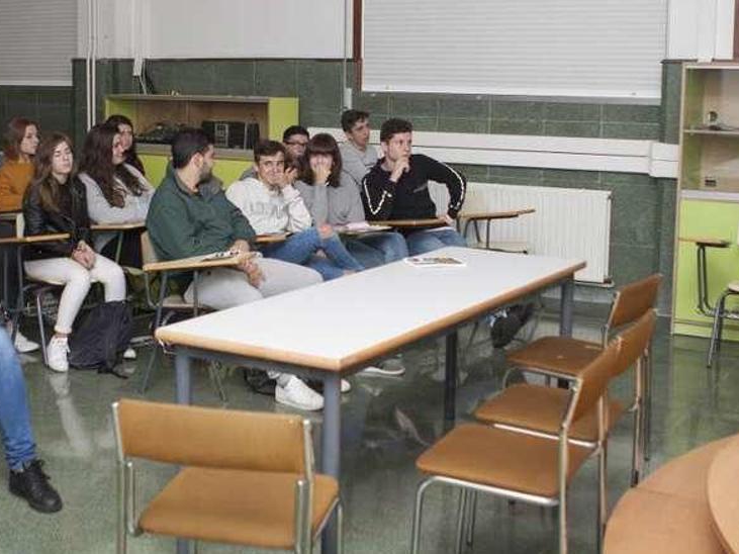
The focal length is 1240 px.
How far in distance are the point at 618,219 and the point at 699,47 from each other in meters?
1.20

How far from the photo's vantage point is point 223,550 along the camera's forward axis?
3.70m

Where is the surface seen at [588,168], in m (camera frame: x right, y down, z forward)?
(1.40, -0.69, 8.03)

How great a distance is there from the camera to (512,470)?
10.6 feet

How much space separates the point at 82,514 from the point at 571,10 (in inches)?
203

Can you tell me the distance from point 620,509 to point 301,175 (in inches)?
161

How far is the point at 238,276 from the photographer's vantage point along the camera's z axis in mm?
5718

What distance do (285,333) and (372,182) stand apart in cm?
374

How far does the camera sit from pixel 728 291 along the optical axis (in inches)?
257

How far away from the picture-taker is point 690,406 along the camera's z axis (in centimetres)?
558

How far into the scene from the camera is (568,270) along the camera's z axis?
4988 millimetres

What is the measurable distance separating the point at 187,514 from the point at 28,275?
12.1 feet

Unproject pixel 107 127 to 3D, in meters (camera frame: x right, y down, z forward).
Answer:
(-1.41, -0.81, 6.62)

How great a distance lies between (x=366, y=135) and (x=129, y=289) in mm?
1907

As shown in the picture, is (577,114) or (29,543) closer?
(29,543)

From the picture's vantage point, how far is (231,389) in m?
5.69

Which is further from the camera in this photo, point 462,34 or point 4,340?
point 462,34

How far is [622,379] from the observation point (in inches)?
236

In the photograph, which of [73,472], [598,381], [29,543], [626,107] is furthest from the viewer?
[626,107]

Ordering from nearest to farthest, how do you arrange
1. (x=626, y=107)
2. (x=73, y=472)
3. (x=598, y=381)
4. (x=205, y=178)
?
1. (x=598, y=381)
2. (x=73, y=472)
3. (x=205, y=178)
4. (x=626, y=107)

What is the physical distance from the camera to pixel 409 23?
8.55m

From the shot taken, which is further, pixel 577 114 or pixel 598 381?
pixel 577 114

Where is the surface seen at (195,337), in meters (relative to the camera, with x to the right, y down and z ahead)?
(-0.48, 0.17, 3.41)
